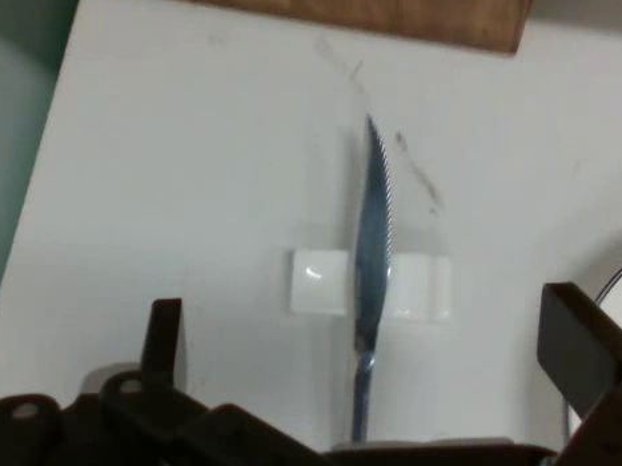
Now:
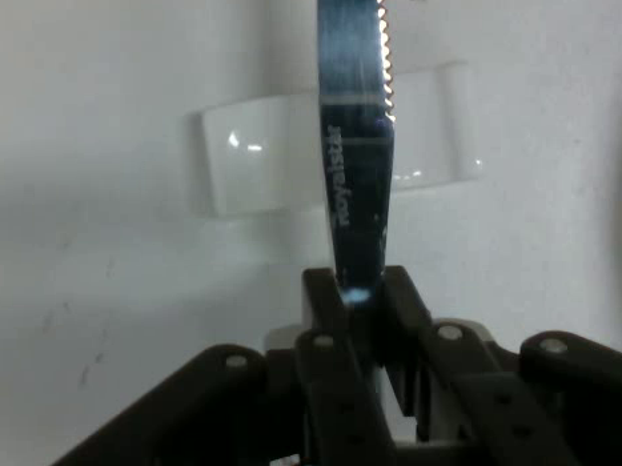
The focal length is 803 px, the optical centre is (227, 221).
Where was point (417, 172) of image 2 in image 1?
[407, 311]
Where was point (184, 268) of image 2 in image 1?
[264, 338]
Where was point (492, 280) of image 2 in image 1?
[446, 389]
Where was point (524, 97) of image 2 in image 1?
[486, 284]
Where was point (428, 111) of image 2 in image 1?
[421, 278]
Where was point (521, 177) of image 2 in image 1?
[475, 331]
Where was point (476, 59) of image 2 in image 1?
[462, 255]
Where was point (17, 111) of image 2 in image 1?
[192, 227]
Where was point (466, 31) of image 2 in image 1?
[459, 238]
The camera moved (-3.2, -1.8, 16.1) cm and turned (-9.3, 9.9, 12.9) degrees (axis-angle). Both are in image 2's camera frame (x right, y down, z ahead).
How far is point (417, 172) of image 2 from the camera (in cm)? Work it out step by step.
Same point in image 1: (407, 311)
Lens distortion: small
With the camera's turn undone = (407, 311) rotated by (9.3, -9.9, -12.9) degrees = (267, 154)
Shift in x = 267 - 417 = -150 px
Pixels from centre = 267 - 227 = 40 px
Depth = (focal length · move right - pixels from centre · move ahead) / shift = (803 · (-3.2) - 40 · 16.1) / (-150) = (-2569.6 - 644) / (-150) = -3213.6 / (-150) = 21.4 cm
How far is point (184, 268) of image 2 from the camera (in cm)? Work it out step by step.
Same point in image 1: (264, 338)
Lens distortion: small
With the camera's turn undone = (264, 338) rotated by (9.3, -9.9, -12.9) degrees = (136, 212)
Shift in y = 212 - 268 = -56 px
Pixels from centre = 212 - 221 = -9 px
Depth = (focal length · move down - pixels from centre · move ahead) / shift = (803 · (-1.8) - (-9) · 16.1) / (-56) = (-1445.4 - (-144.9)) / (-56) = -1300.5 / (-56) = 23.2 cm
